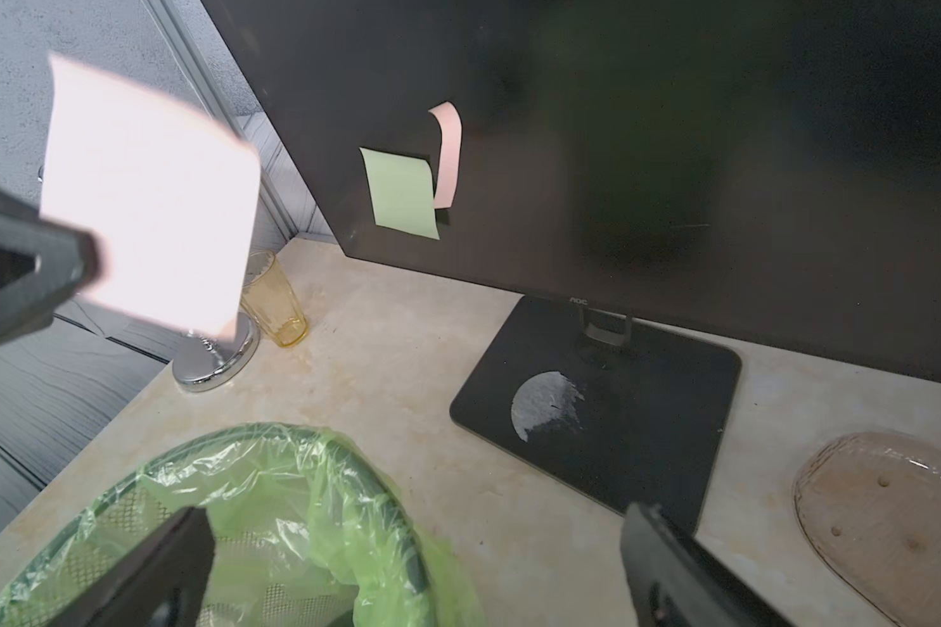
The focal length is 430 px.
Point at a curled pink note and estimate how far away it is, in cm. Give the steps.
Pixel: (448, 155)
Edge pixels: (445, 102), (449, 207)
Size in the image = sqrt((449 - 445)^2 + (207 - 102)^2) = 105 px
Physical size ≈ 8.4 cm
Depth = focal length * physical size / size in the image = 430 * 8.4 / 105 = 34.4 cm
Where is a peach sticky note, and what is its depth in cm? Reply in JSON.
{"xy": [147, 196], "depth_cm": 14.1}
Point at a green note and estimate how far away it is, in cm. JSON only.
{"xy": [400, 190], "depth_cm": 38.0}
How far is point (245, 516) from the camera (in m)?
0.255
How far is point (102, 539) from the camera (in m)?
0.232
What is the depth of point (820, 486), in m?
0.350
